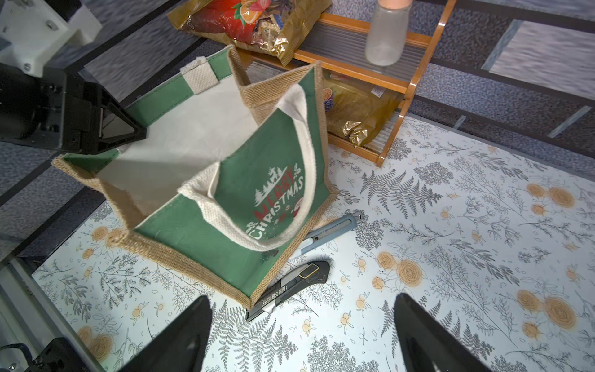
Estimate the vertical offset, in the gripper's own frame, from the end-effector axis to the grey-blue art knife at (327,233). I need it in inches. 6 in down
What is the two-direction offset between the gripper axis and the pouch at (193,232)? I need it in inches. 4 in left, then 1 in down
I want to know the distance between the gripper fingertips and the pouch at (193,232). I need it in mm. roughly 130 mm
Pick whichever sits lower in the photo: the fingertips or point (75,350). point (75,350)
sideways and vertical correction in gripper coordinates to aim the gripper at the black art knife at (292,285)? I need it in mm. 15 mm left, then 208 mm down
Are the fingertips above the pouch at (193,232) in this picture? no
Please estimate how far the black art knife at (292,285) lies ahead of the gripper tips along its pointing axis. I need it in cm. roughly 18 cm
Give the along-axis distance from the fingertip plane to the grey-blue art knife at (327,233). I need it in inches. roughly 10 in
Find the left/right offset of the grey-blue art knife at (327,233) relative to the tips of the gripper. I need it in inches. 2 in right
